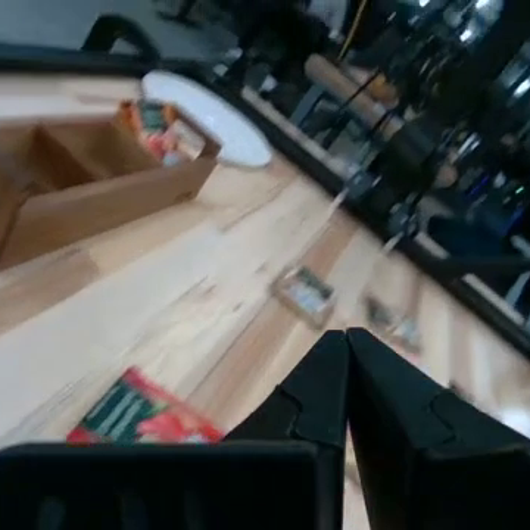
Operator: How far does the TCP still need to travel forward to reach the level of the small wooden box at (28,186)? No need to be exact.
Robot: 6 in
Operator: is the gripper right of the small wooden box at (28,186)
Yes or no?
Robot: Yes
